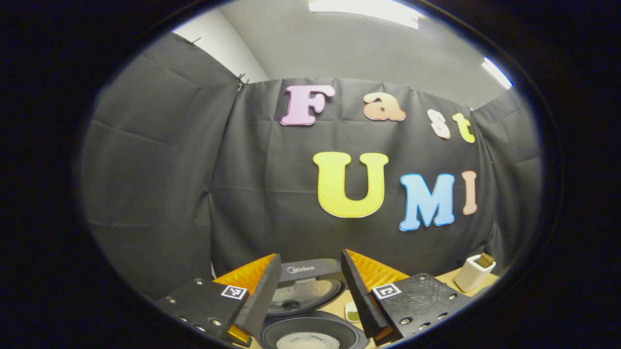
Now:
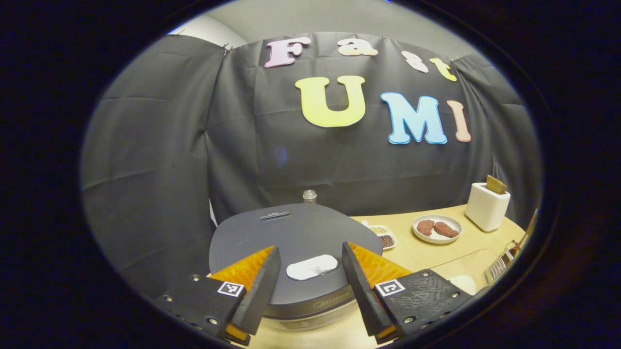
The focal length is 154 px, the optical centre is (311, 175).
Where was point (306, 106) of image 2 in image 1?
[322, 191]
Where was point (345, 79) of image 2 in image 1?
[368, 158]
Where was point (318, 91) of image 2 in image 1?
[337, 172]
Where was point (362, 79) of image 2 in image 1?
[385, 159]
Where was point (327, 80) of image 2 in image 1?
[348, 158]
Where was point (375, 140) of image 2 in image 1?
[385, 227]
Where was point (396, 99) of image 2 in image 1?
[414, 182]
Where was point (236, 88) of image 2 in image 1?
[247, 148]
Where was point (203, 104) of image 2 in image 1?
[209, 160]
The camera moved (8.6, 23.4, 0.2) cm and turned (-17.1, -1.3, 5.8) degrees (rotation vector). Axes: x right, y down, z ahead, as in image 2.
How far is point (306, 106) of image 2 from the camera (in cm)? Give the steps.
Match in image 1: (322, 191)
Lens distortion: too large to triangulate
Depth ≈ 66.4 cm
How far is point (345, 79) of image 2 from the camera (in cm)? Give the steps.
Match in image 1: (368, 158)
Lens distortion: too large to triangulate
Depth ≈ 62.1 cm
